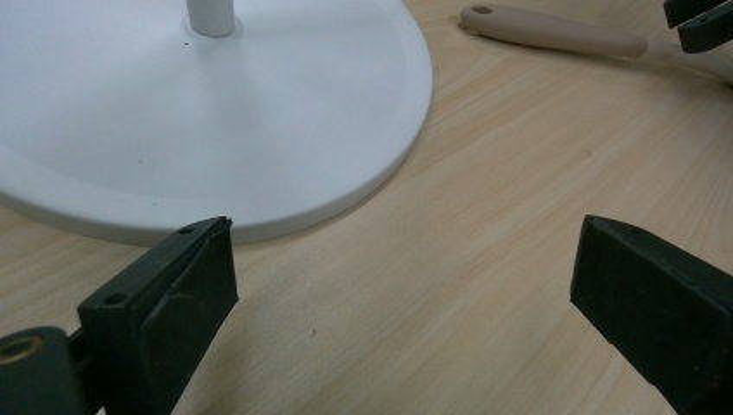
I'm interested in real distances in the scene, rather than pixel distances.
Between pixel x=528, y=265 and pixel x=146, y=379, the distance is 14.1 centimetres.
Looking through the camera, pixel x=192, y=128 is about 13.9 centimetres away.
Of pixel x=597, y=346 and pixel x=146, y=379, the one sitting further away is pixel x=597, y=346.
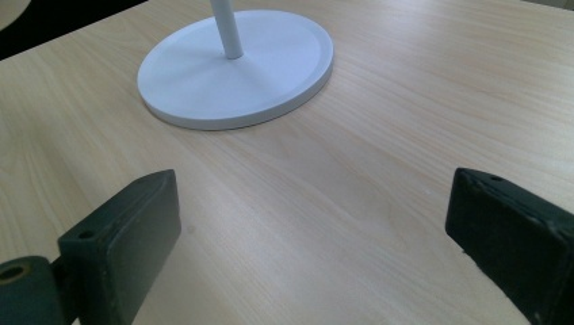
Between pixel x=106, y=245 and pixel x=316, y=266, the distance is 13.3 centimetres.
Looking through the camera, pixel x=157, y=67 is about 31.6 centimetres away.
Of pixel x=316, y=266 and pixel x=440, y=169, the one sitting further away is pixel x=440, y=169.
